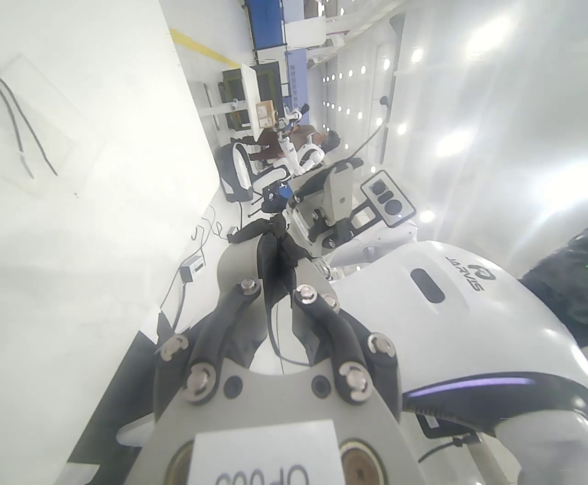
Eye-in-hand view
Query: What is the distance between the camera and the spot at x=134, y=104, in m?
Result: 0.389
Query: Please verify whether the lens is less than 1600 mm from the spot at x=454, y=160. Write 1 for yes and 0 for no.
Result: 0
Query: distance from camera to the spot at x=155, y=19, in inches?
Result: 19.3
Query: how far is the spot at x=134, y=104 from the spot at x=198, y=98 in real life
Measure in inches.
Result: 82.7
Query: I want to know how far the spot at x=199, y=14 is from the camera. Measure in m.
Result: 2.342
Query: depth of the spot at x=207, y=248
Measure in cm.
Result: 205.9
